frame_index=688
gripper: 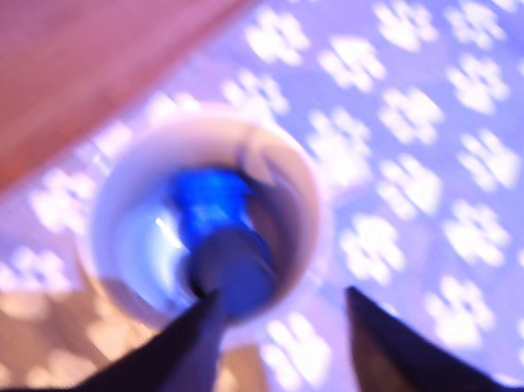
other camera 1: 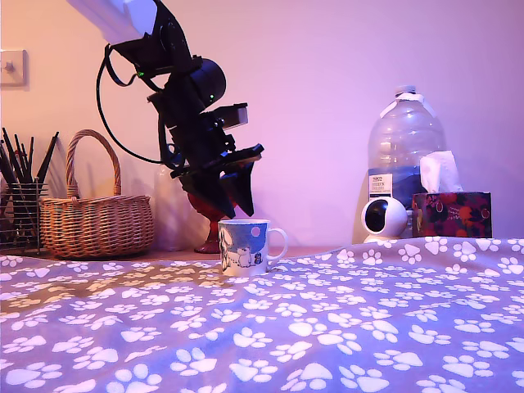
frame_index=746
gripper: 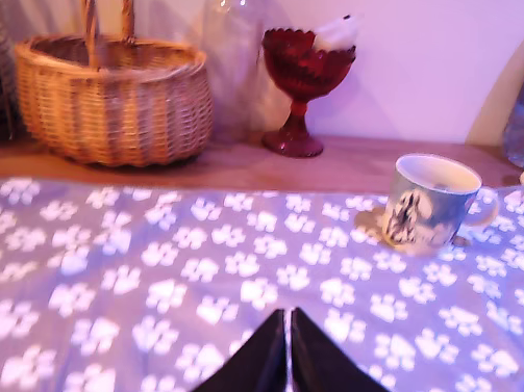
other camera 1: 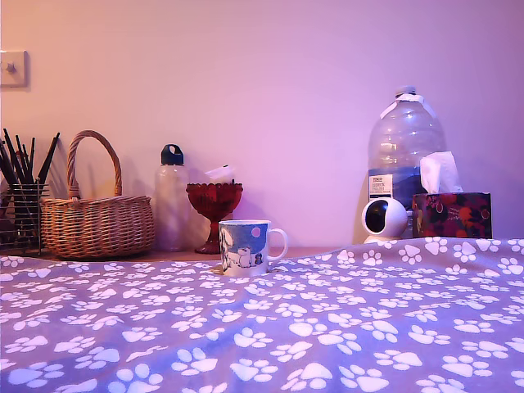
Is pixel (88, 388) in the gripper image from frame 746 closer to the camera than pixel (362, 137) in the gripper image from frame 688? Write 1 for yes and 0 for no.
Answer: 0
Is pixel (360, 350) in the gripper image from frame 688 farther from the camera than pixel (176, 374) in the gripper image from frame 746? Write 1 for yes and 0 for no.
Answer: 0
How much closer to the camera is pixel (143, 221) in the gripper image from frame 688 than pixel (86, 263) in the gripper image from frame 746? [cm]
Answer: 20.1cm
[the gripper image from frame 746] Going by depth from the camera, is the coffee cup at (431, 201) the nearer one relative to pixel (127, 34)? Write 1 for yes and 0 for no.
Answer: 1
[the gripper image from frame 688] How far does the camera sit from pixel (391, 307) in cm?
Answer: about 21.8cm
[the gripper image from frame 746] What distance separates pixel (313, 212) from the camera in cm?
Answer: about 51.9cm
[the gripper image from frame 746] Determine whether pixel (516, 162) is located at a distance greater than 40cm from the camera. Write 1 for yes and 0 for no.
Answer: 1
